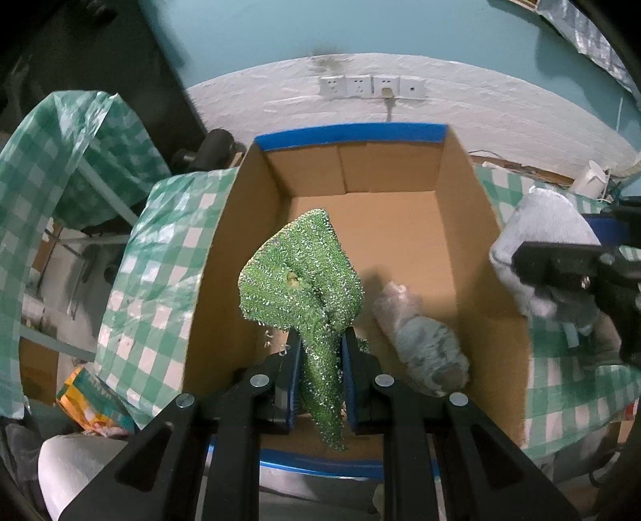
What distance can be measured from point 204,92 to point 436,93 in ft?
2.654

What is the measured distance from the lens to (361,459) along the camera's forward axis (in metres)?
0.121

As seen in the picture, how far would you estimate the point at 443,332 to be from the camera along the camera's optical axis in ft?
0.622

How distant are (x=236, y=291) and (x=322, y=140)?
0.187 metres

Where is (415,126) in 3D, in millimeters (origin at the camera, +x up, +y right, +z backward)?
(152, 103, -214)

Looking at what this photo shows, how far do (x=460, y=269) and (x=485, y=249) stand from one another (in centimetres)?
6.0

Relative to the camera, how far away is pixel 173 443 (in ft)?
0.145

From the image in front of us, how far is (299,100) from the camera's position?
695 mm

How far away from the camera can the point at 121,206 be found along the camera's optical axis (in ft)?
1.366

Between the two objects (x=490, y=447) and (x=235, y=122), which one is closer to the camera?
(x=490, y=447)

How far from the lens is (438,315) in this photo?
0.772 ft

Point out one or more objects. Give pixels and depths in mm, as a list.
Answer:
- cardboard box (485, 208): 162 mm
- sparkly green cloth (304, 276): 128 mm

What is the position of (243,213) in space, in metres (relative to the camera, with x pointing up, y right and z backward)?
(0.058, -0.076, -0.237)

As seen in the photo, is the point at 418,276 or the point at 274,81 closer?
the point at 418,276

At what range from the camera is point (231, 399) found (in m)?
0.068

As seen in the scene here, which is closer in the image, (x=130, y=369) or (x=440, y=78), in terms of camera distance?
(x=130, y=369)

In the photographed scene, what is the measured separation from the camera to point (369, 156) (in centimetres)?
26.3

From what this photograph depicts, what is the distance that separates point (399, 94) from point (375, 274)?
69.8 centimetres
